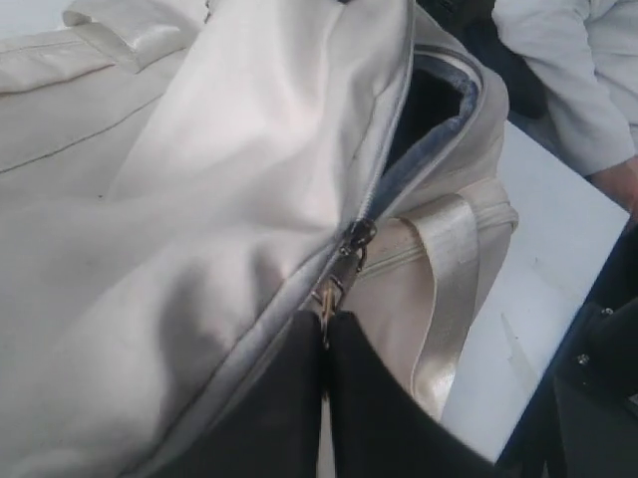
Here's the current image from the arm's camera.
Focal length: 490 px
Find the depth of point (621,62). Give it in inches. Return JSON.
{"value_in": 26.7}
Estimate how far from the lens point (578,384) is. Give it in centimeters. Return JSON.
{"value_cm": 39.3}
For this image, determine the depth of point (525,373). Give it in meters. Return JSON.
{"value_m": 0.389}
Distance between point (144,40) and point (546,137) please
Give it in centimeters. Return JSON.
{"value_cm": 63.6}
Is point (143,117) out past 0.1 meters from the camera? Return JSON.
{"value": true}
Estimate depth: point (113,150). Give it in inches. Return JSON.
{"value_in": 12.9}
